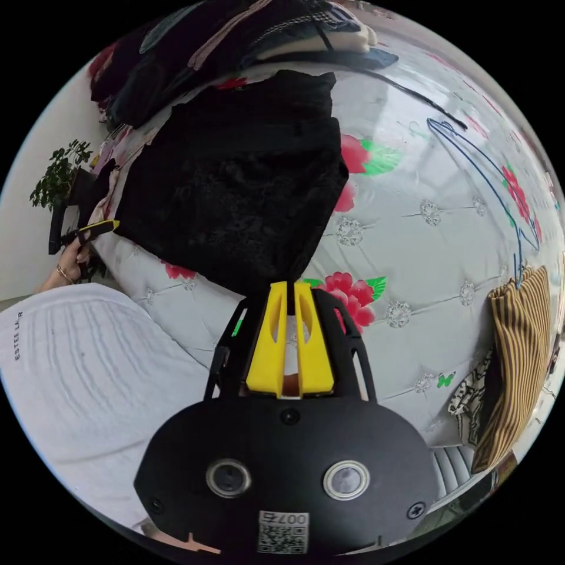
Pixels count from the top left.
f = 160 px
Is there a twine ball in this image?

No

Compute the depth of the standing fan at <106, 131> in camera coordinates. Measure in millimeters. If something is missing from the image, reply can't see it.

can't see it

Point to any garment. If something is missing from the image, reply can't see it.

<241, 176>

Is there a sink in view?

No

